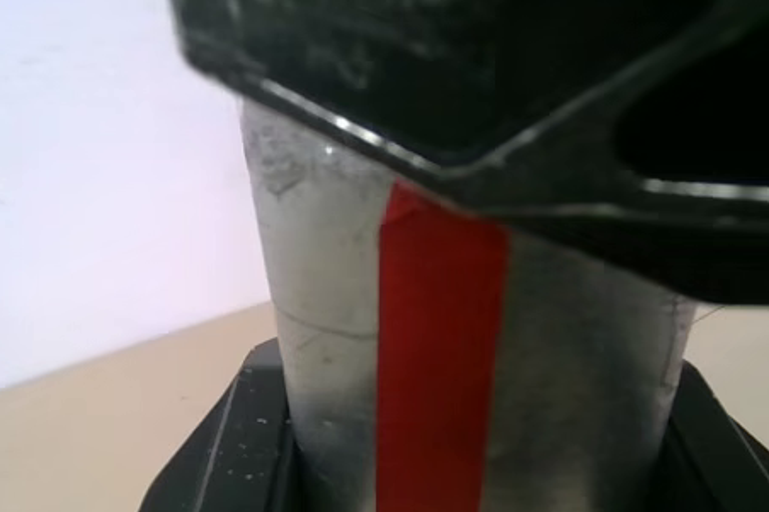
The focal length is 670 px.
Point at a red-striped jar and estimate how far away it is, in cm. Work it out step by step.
Position in the image: (438, 461)
Endpoints: (290, 413), (678, 371)
Apparent size = sqrt((678 - 290)^2 + (413 - 371)^2) = 390 px
Actual size ≈ 3.8 cm
Distance from the camera = focal length * actual size / apparent size = 670 * 3.8 / 390 = 6.5 cm
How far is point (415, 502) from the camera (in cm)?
6.4
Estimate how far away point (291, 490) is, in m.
0.07
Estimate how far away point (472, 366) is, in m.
0.06
